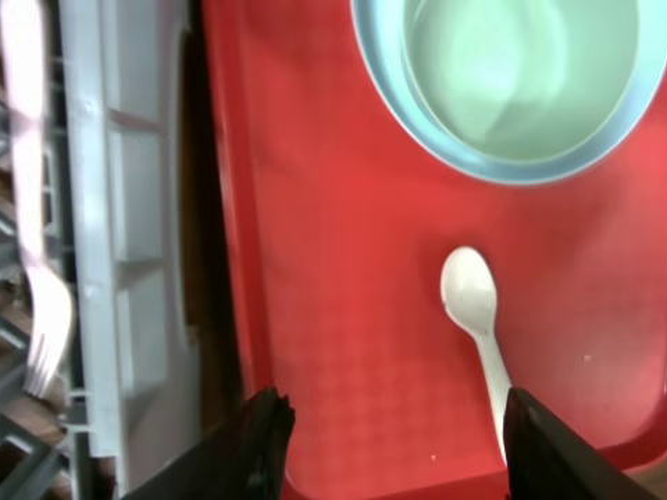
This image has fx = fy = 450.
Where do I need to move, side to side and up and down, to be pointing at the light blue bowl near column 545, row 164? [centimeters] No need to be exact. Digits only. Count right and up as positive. [9, 0]
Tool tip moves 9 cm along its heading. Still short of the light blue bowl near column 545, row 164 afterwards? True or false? True
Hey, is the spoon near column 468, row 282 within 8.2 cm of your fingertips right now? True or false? False
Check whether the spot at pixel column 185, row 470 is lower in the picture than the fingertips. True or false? True
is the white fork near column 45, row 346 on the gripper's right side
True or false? False
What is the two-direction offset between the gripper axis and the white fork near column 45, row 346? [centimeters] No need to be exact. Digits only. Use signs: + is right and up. [-15, -5]
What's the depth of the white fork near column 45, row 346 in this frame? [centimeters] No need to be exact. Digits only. 19
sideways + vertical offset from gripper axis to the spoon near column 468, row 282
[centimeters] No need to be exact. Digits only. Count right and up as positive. [4, -6]
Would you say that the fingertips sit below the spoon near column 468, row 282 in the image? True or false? True
